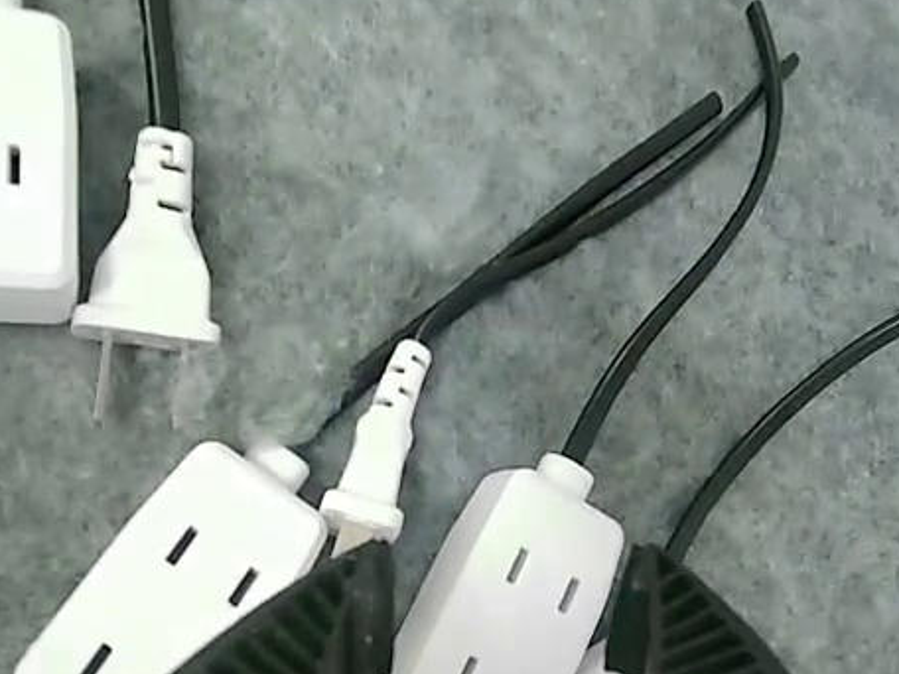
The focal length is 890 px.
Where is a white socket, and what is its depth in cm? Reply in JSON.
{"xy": [509, 617], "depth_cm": 15.8}
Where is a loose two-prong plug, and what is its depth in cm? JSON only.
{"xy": [146, 270], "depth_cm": 14.7}
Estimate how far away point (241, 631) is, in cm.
10.6
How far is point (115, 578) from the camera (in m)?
0.137
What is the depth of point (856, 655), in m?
0.209
